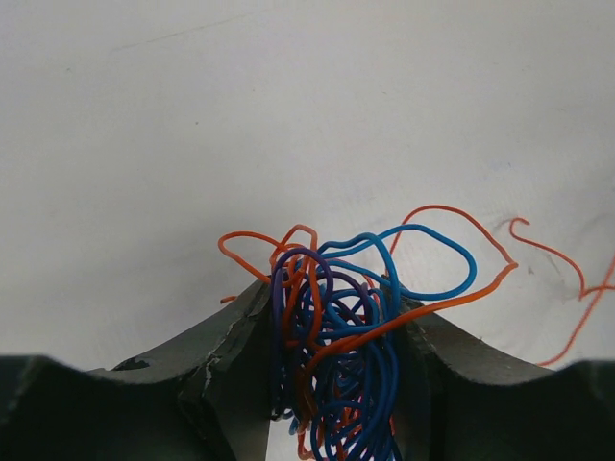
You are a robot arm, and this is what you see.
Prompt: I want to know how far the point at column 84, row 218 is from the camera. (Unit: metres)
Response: The camera is 0.245 metres from the point at column 84, row 218.

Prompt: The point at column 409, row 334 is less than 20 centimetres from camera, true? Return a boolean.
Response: True

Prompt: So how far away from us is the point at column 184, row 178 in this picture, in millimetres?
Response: The camera is 252 millimetres from the point at column 184, row 178.

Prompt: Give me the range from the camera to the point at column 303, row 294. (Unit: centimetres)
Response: I'd estimate 13.2 centimetres.

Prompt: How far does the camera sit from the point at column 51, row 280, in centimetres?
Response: Approximately 23.9 centimetres.

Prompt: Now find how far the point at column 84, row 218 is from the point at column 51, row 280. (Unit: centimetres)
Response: Around 3.9 centimetres.

